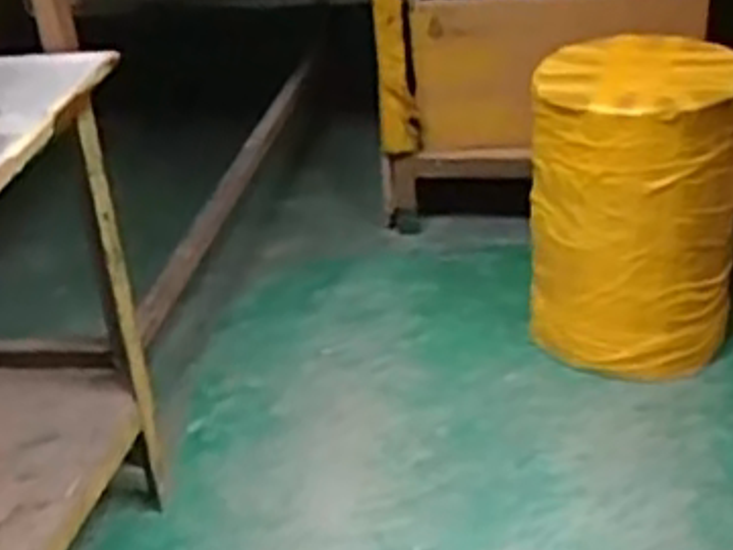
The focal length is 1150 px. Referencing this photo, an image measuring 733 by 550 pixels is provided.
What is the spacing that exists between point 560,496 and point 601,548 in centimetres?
7.6

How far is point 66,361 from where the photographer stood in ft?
3.856

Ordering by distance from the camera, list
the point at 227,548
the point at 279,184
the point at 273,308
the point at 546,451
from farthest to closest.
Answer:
the point at 279,184
the point at 273,308
the point at 546,451
the point at 227,548

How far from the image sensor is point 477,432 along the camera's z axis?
1.278 meters

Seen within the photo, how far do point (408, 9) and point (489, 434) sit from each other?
0.586 metres

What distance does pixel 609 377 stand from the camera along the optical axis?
4.491 feet

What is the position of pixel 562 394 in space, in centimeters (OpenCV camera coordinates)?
(22.4, 13.6, 135.1)

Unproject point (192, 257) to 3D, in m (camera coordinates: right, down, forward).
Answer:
(-0.203, -0.020, 1.328)

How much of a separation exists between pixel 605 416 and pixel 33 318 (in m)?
0.783

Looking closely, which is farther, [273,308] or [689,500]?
[273,308]

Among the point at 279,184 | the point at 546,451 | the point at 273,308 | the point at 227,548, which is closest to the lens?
the point at 227,548

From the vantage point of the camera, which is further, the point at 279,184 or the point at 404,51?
the point at 279,184

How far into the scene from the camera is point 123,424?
3.597ft

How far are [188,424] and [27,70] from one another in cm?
49.2

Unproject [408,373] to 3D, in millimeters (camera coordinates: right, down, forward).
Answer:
(48, 117, 1375)

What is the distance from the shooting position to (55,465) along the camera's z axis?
1049 mm

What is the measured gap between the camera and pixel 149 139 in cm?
188.0

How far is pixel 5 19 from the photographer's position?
4.099 feet

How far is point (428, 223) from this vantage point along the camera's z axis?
1698mm

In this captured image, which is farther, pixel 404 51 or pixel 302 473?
pixel 404 51

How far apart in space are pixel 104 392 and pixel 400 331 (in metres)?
0.460

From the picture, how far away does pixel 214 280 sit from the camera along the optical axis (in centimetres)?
164.2

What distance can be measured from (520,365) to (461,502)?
24.1 cm
